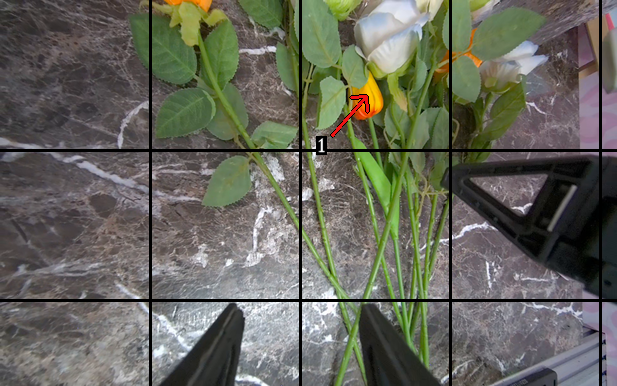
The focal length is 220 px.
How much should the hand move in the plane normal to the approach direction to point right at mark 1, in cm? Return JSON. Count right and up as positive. {"right_cm": 6.6, "up_cm": 7.0}
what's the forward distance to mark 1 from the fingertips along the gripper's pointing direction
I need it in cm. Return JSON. {"estimate_cm": 17.4}
